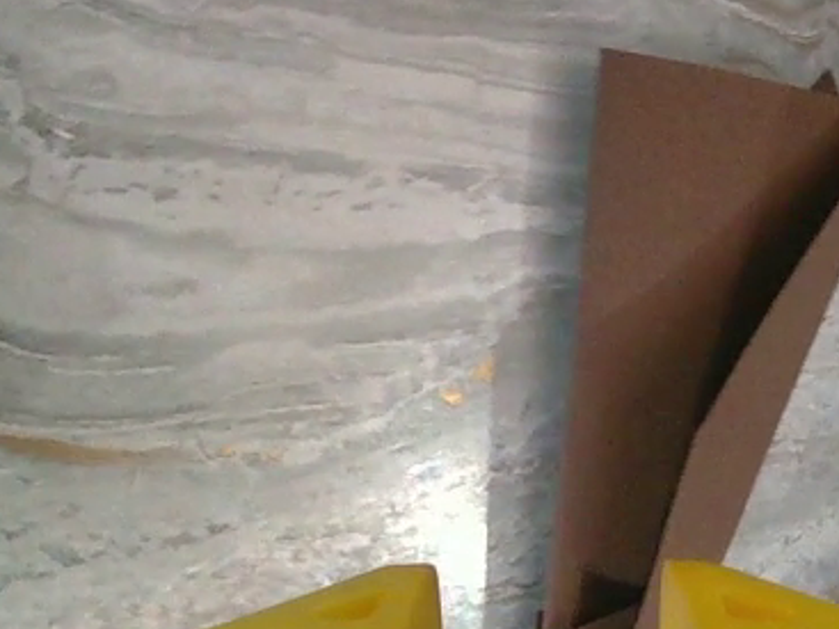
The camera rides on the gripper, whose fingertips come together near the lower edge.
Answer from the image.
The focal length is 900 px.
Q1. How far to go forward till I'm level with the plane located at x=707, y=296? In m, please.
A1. 0.08 m

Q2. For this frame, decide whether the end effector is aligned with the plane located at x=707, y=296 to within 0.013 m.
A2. no

